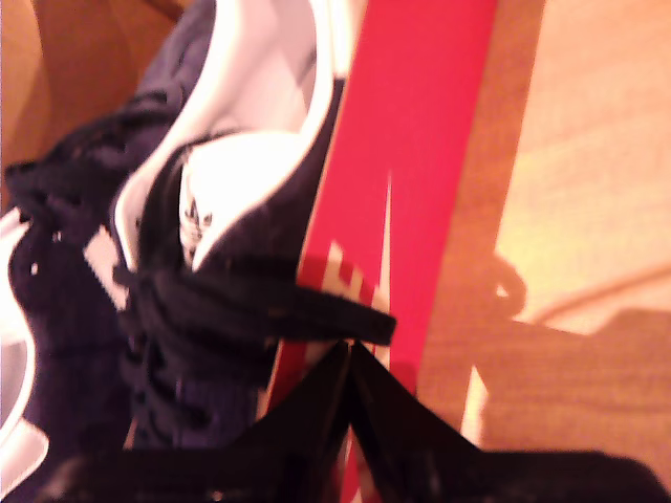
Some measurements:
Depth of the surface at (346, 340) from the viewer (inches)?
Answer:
approx. 4.9 in
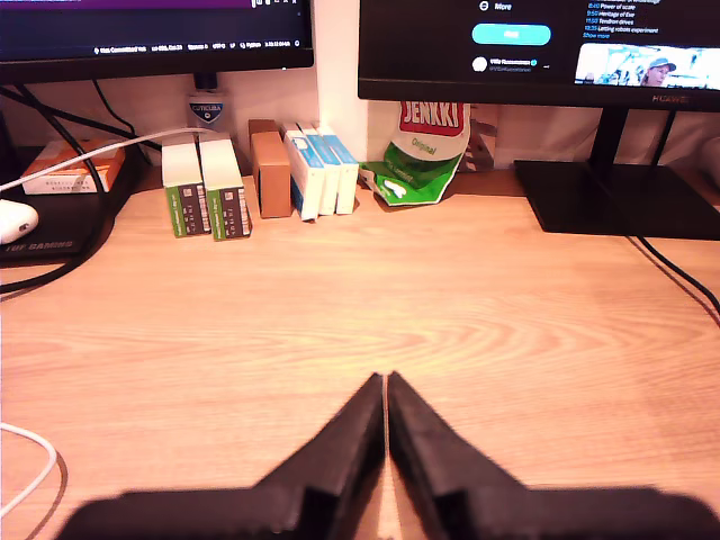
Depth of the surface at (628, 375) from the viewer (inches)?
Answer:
approx. 12.8 in
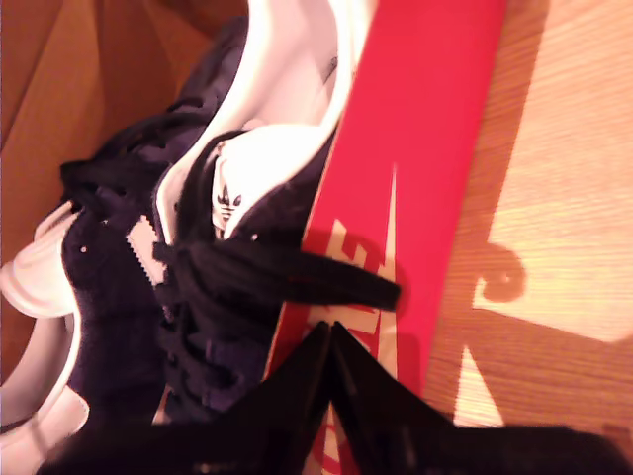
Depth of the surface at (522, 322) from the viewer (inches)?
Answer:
approx. 6.6 in
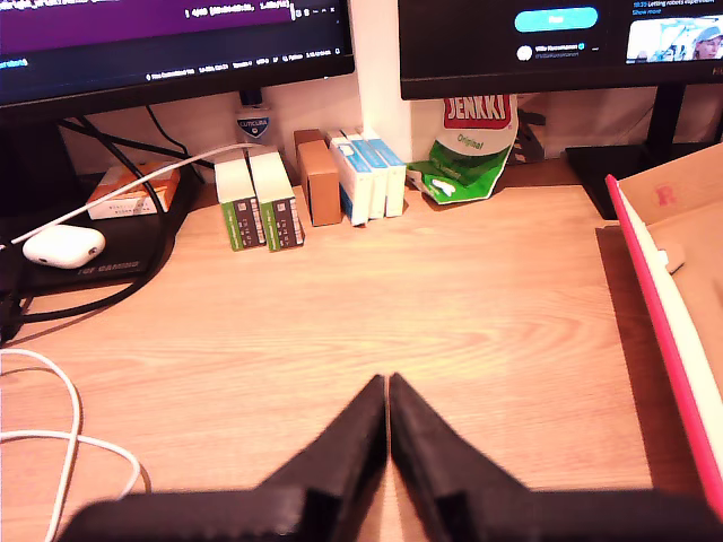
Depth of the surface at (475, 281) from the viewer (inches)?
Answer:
approx. 15.9 in
